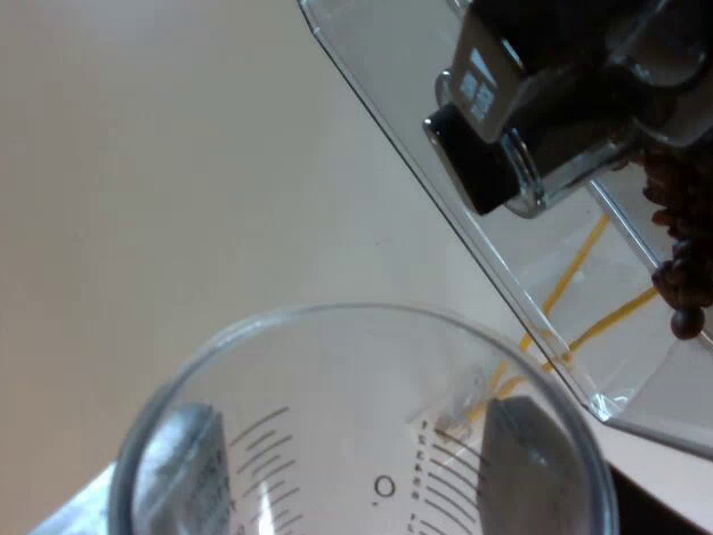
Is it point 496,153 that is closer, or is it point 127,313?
point 496,153

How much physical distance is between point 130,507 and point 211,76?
659mm

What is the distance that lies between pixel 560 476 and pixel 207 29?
2.233 feet

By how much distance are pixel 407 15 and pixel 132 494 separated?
144 mm

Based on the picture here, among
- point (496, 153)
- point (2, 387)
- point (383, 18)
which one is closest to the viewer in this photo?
point (496, 153)

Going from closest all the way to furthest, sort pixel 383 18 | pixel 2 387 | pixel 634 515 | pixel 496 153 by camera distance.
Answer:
pixel 634 515
pixel 496 153
pixel 383 18
pixel 2 387

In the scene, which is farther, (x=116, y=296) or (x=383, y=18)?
(x=116, y=296)

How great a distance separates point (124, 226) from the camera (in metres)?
0.677

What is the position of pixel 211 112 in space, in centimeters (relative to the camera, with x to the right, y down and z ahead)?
(-14.3, -15.4, 69.2)

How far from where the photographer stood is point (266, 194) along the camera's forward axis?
0.703m

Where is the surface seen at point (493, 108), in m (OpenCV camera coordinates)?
(0.016, -0.019, 0.084)

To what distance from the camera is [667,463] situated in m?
0.782

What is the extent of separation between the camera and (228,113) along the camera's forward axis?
69.5 centimetres

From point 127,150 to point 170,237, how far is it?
3.66 inches

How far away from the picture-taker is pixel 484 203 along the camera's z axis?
0.102 meters

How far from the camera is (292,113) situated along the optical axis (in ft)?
2.319

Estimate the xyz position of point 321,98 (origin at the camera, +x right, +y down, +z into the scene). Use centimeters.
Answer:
(-3.6, -17.2, 71.2)

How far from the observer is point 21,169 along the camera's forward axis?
655mm

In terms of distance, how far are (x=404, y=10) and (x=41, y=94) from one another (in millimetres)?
573

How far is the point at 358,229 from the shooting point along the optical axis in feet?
2.356

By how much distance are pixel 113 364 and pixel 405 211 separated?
328mm

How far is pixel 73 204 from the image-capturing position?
2.187ft
